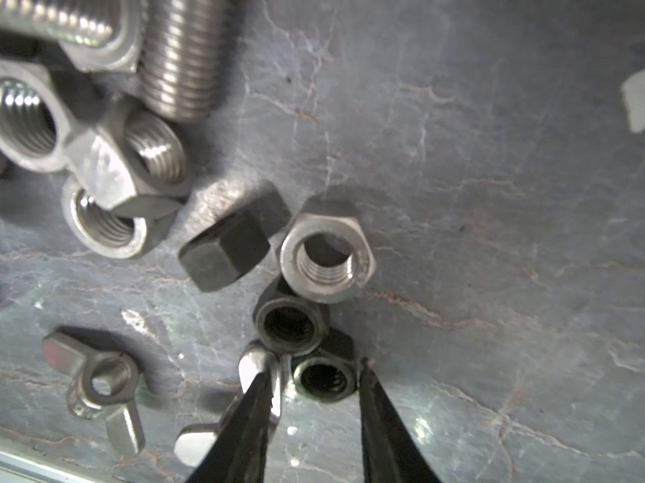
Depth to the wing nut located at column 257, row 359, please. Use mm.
About 97 mm.
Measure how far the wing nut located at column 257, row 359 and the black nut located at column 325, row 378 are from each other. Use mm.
About 24 mm.
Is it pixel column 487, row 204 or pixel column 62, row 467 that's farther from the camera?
Pixel column 62, row 467.
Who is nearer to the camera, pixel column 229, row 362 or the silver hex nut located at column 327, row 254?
The silver hex nut located at column 327, row 254.
